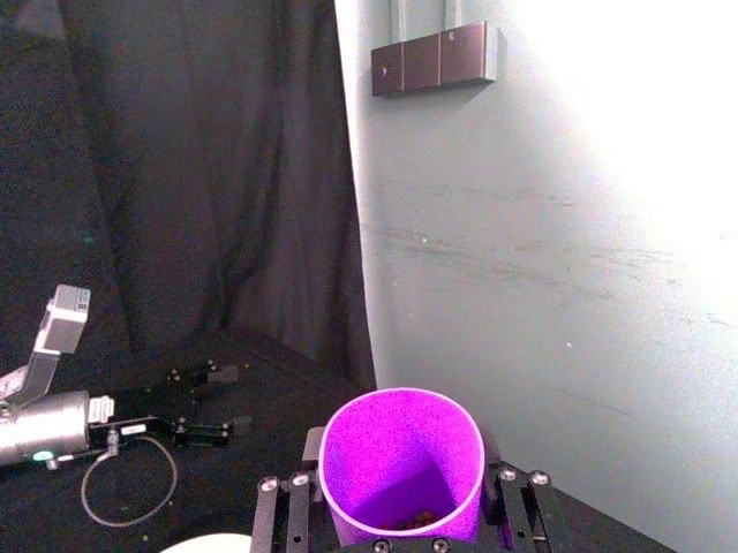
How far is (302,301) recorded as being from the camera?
1035 mm

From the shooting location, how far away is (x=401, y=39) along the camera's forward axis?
867mm

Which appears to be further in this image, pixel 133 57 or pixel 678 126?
pixel 133 57

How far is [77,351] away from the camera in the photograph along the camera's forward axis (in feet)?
2.630

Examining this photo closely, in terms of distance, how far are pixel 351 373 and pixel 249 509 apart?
0.535 m

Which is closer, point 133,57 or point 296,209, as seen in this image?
point 133,57

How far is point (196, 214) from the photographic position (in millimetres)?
871

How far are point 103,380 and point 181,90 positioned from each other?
1.722ft

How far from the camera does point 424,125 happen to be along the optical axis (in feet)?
2.871

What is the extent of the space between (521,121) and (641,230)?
0.826 feet

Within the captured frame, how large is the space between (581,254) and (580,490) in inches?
16.73

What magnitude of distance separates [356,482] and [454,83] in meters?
0.763

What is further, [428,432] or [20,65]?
[20,65]

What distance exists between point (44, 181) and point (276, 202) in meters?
0.406

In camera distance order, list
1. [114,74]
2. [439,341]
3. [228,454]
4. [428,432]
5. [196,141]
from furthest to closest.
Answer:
1. [439,341]
2. [196,141]
3. [114,74]
4. [228,454]
5. [428,432]

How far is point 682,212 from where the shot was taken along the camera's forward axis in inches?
23.53

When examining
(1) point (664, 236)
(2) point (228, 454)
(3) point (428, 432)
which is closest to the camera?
(3) point (428, 432)

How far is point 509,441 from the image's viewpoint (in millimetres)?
888

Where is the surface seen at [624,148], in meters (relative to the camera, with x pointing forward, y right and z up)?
(0.632, 0.360, 0.182)

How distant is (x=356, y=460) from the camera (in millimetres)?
160

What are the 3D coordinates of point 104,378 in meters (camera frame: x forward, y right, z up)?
(0.771, -0.451, -0.173)

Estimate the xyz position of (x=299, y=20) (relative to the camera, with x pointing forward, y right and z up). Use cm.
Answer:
(89.6, -13.7, 51.2)

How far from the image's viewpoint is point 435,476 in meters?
0.164
